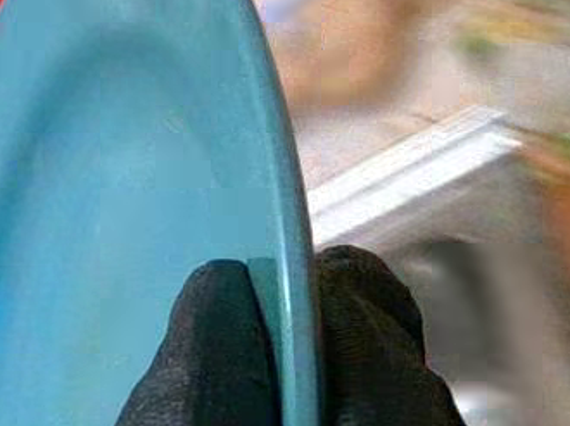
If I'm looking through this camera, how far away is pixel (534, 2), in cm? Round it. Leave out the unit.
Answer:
38
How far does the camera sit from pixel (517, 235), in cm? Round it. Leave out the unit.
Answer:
41
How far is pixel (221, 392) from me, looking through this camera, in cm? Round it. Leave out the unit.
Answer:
7
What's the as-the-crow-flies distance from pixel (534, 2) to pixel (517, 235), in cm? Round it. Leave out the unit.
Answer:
13
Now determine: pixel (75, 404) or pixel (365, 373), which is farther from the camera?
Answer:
pixel (75, 404)
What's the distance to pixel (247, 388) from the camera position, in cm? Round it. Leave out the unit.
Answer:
7
